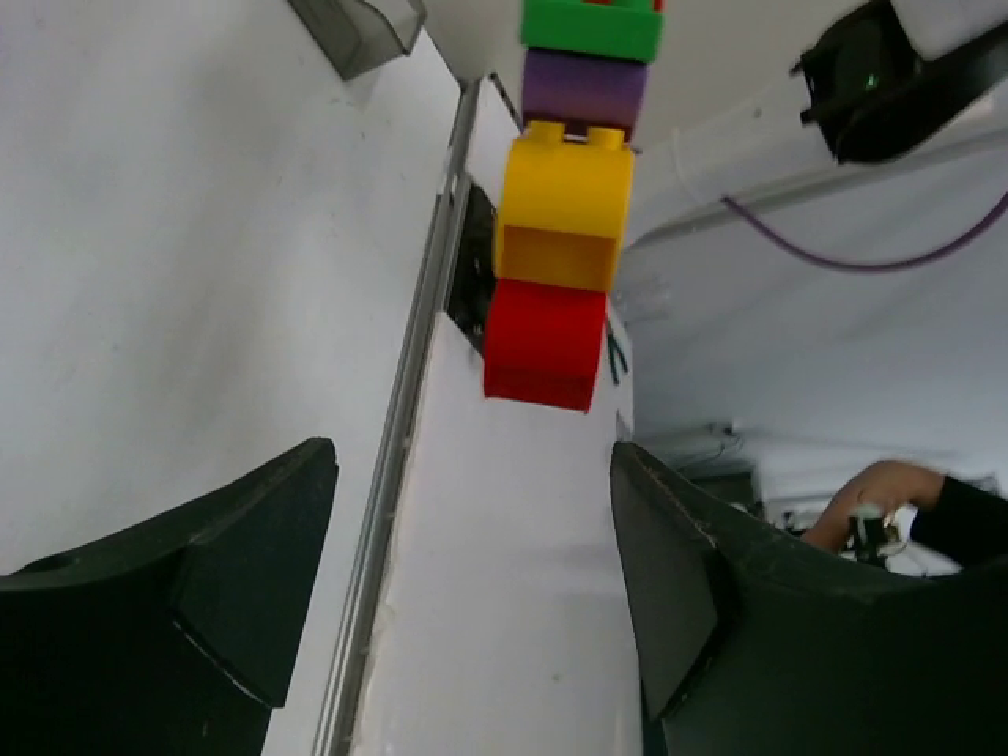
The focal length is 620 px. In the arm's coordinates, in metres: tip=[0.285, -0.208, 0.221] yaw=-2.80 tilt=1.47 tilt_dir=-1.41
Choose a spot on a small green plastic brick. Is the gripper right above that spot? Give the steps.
Small green plastic brick: pixel (621, 30)
Where the gripper would land: (13, 543)
Offset right in the picture ≈ -0.032 m (measured parallel to the ground, though from here the point appears right of the landing spot)
Offset up in the picture ≈ 0.078 m
Picture right, in the arm's axes = (cos(yaw), sin(yaw)) = (cos(-2.80), sin(-2.80)) = (-0.942, -0.335)
Picture up, in the arm's axes = (-sin(yaw), cos(yaw)) = (0.335, -0.942)
Move = offset right × picture right + offset up × picture up = -0.032 × (-0.942, -0.335) + 0.078 × (0.335, -0.942) = (0.056, -0.063) m
Target = tip + move = (0.285, -0.208) + (0.056, -0.063) = (0.341, -0.271) m
Distance to move = √(0.056² + (-0.063)²) = 0.084 m
Lined up (within 0.02 m)? 0.084 ≥ 0.02, so no
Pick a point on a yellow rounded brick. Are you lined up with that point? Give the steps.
Yellow rounded brick: pixel (564, 203)
Where the gripper would land: (13, 543)
Offset right in the picture ≈ -0.010 m (measured parallel to the ground, though from here the point appears right of the landing spot)
Offset up in the picture ≈ 0.056 m
Picture right, in the arm's axes = (cos(yaw), sin(yaw)) = (cos(-2.80), sin(-2.80)) = (-0.942, -0.335)
Picture up, in the arm's axes = (-sin(yaw), cos(yaw)) = (0.335, -0.942)
Move = offset right × picture right + offset up × picture up = -0.010 × (-0.942, -0.335) + 0.056 × (0.335, -0.942) = (0.028, -0.049) m
Target = tip + move = (0.285, -0.208) + (0.028, -0.049) = (0.313, -0.257) m
Distance to move = √(0.028² + (-0.049)²) = 0.056 m
Lined up (within 0.02 m)? 0.056 ≥ 0.02, so no
